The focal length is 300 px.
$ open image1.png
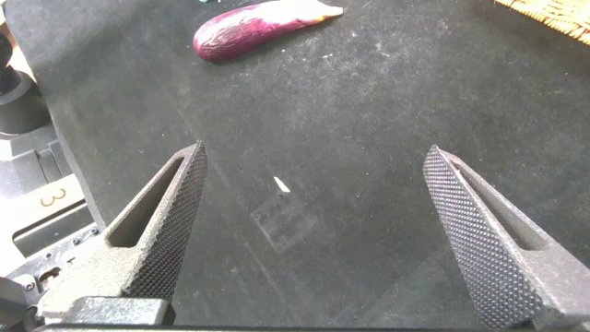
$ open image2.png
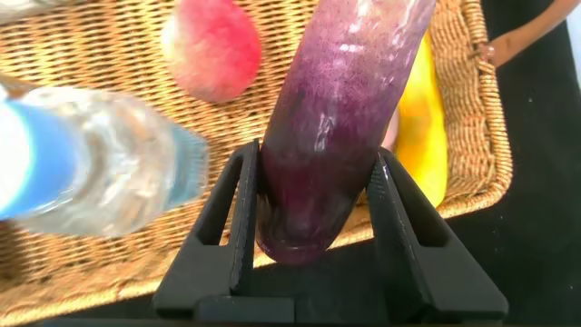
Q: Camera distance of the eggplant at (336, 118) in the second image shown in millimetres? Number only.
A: 92
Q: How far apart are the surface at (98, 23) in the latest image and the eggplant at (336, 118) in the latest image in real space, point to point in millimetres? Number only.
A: 246
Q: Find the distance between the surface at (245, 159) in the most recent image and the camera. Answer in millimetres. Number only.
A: 106
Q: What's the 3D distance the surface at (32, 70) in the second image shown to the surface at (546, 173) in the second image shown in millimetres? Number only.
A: 455
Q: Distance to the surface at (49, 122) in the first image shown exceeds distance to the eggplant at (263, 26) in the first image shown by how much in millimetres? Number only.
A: 148
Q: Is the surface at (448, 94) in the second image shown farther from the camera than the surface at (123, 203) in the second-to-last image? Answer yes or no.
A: no
